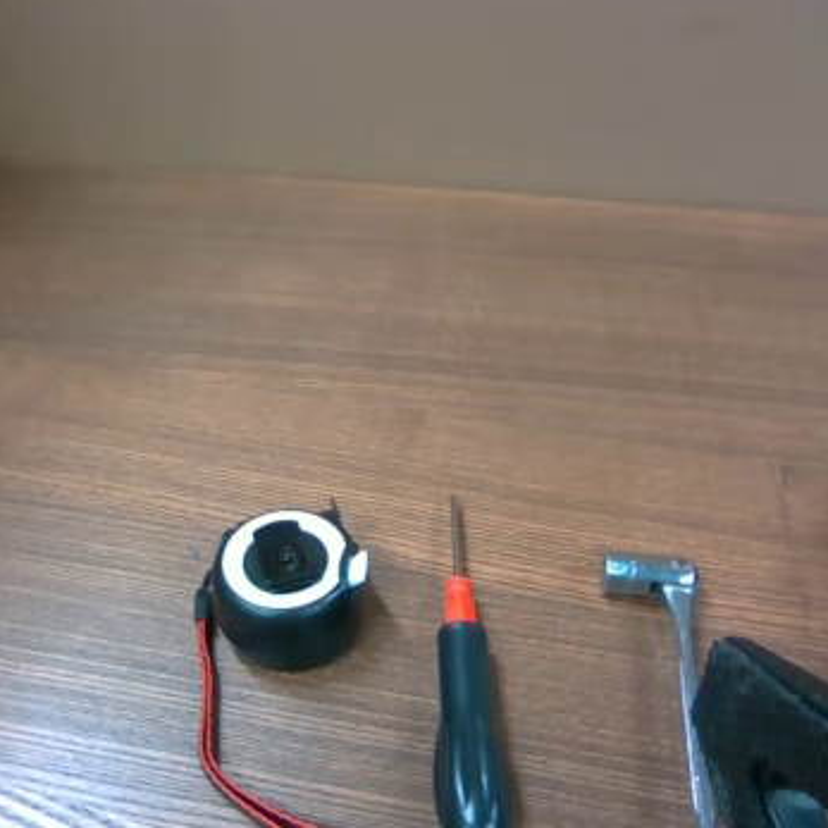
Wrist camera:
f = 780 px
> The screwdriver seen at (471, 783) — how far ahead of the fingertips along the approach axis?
About 80 millimetres, forward only.
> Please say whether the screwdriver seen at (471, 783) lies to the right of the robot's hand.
yes
